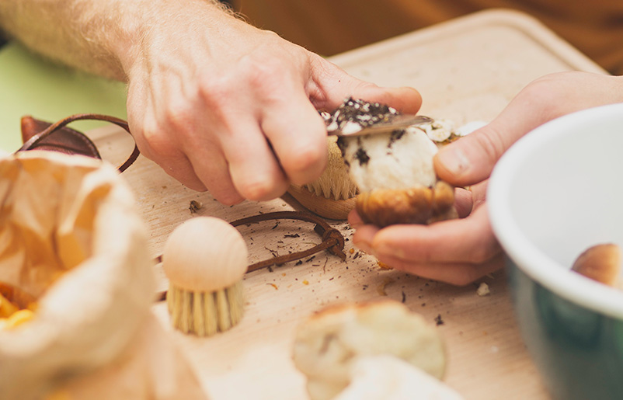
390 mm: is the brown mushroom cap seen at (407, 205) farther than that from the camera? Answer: yep
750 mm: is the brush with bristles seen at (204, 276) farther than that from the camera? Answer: nope
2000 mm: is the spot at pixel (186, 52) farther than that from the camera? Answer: nope
